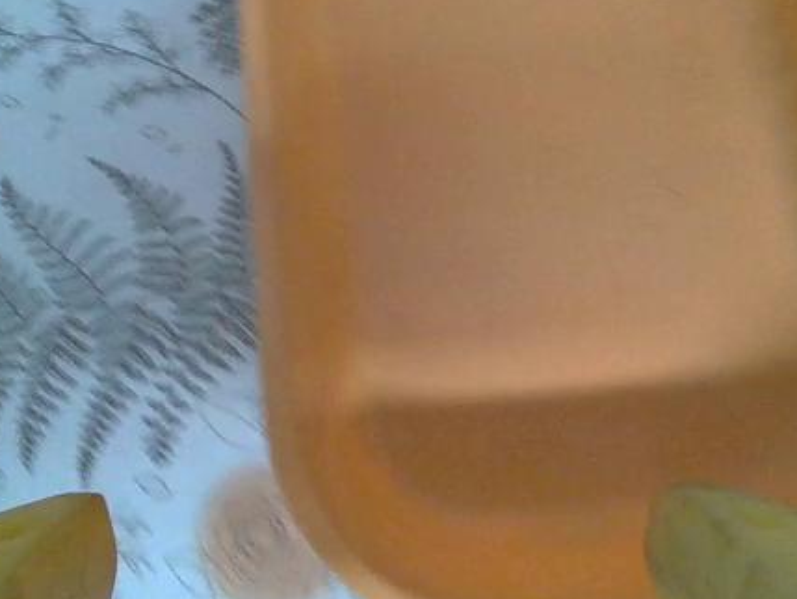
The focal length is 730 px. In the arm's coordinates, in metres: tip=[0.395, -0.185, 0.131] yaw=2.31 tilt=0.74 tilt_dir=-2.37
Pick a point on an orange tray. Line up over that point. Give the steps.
Orange tray: pixel (582, 185)
Going straight down, the gripper lands at: (388, 498)
Gap right in the picture ≈ 0.060 m
Gap up in the picture ≈ 0.089 m
Picture right, in the arm's axes = (cos(yaw), sin(yaw)) = (cos(2.31), sin(2.31)) = (-0.674, 0.739)
Picture up, in the arm's axes = (-sin(yaw), cos(yaw)) = (-0.739, -0.674)
Move = gap right · picture right + gap up · picture up = 0.060 · (-0.674, 0.739) + 0.089 · (-0.739, -0.674) = (-0.106, -0.016) m
Goal = tip + move = (0.395, -0.185) + (-0.106, -0.016) = (0.289, -0.201) m
Distance to move = √((-0.106)² + (-0.016)²) = 0.107 m
Lined up already (within 0.02 m)? 0.107 ≥ 0.02, so no
